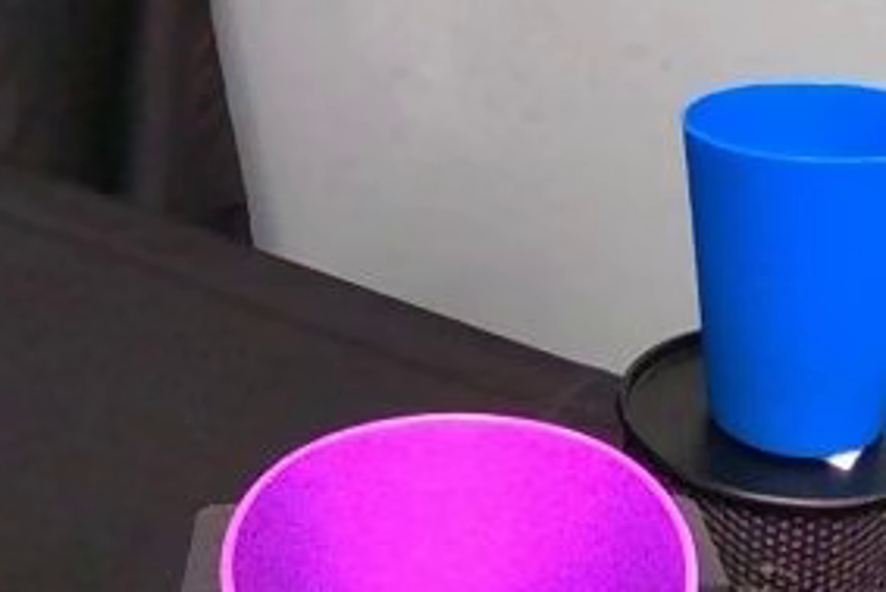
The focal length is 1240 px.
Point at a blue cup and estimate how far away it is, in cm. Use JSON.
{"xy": [815, 176], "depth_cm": 27.2}
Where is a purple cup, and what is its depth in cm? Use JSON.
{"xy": [455, 590], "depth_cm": 16.9}
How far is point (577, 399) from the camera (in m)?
0.511
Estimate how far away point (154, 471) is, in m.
0.481
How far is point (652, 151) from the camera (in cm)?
80.8
